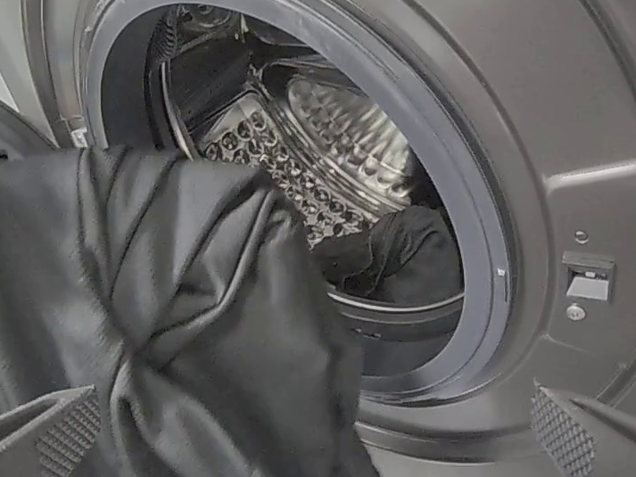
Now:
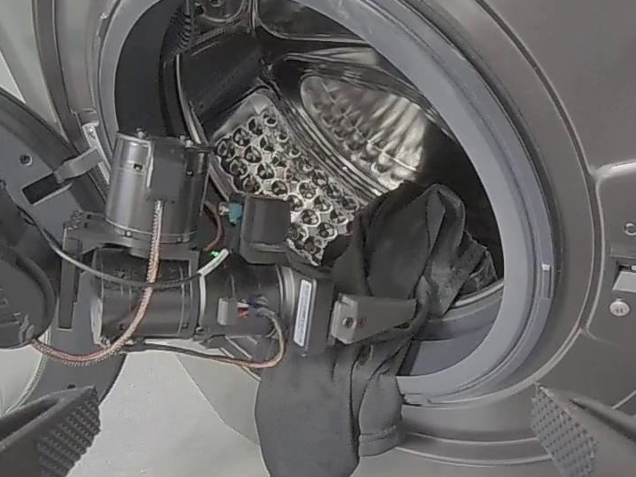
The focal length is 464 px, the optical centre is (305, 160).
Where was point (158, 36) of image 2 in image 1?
[142, 45]
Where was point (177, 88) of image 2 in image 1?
[163, 96]
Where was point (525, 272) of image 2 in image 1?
[484, 277]
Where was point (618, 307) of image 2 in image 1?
[574, 311]
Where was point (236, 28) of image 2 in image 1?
[225, 34]
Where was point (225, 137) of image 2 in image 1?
[214, 141]
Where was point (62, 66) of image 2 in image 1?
[52, 74]
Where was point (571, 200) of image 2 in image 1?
[523, 209]
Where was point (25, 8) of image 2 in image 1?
[15, 19]
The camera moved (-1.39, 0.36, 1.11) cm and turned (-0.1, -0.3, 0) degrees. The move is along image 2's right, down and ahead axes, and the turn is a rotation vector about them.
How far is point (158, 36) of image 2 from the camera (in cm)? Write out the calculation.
In image 1: (142, 45)
Lens distortion: too large to triangulate
Estimated depth ≈ 31.0 cm
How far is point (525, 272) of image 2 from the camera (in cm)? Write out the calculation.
In image 1: (484, 277)
Lens distortion: too large to triangulate
Estimated depth ≈ 18.7 cm
